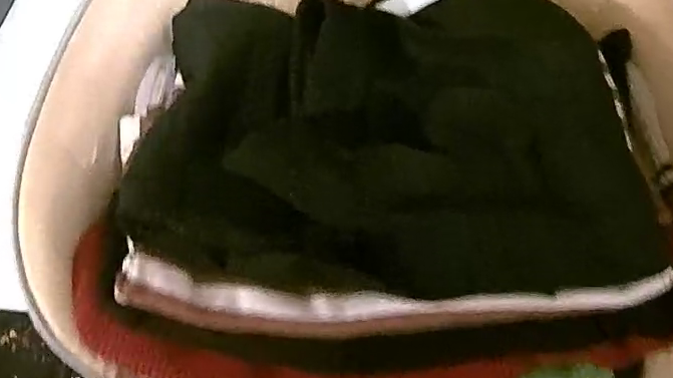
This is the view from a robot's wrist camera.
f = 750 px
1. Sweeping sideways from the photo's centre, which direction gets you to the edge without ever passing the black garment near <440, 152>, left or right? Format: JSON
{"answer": "left"}
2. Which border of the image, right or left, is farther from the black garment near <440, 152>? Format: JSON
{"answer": "left"}
